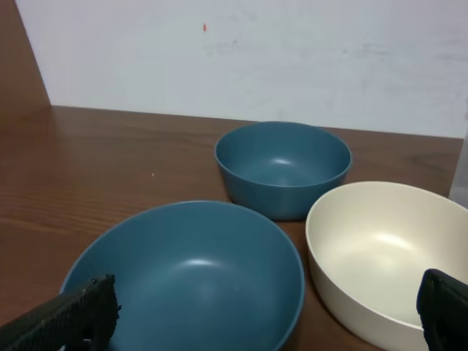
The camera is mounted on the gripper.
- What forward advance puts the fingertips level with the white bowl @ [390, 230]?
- 20.9 centimeters.
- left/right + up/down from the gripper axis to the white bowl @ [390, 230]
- Right 13.9 centimeters and down 13.0 centimeters.
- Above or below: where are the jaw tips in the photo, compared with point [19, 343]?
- Above.
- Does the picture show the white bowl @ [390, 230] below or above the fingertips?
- Above.
